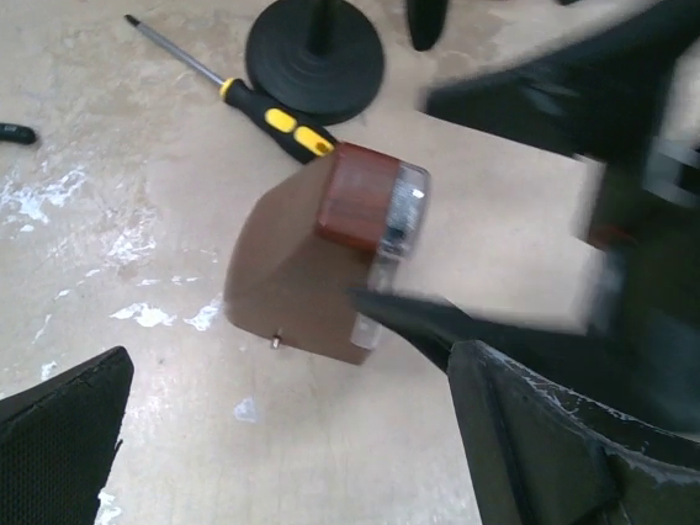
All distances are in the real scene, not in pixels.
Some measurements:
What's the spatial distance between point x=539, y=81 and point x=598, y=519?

16 cm

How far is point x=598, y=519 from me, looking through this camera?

8 cm

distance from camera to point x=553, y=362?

14 cm

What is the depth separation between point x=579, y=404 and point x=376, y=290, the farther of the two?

9 cm

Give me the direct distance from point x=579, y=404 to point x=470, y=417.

4 cm

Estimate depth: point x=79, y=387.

11 cm

